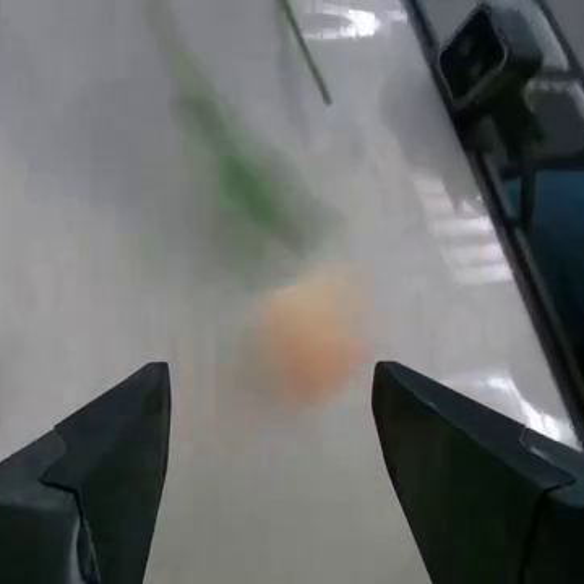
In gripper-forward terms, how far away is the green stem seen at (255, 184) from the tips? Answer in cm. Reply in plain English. Roughly 17.5 centimeters ahead of the tips.
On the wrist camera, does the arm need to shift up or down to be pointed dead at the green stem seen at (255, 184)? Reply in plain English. That's a move up.
